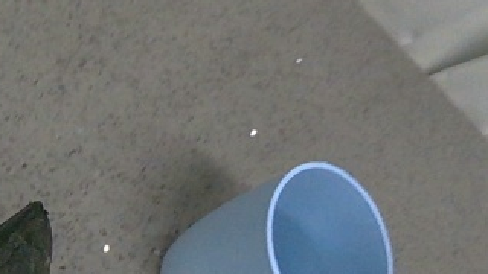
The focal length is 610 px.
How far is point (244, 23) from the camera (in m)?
0.448
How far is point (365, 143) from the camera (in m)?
0.494
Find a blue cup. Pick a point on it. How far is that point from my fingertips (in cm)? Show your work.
Where the fingertips would meet: pixel (305, 230), depth ≈ 10.2 cm
Blue cup: pixel (292, 262), depth ≈ 32.4 cm
Forward = object depth - fingertip depth = 32.4 - 10.2 = 22.2 cm
Right of the fingertips ≈ 1.5 cm
Down from the fingertips ≈ 5.8 cm
Straight-line distance = sqrt(forward^2 + right^2 + down^2) = sqrt(22.2^2 + 1.5^2 + 5.8^2) = 23.0 cm
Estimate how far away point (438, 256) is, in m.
0.507
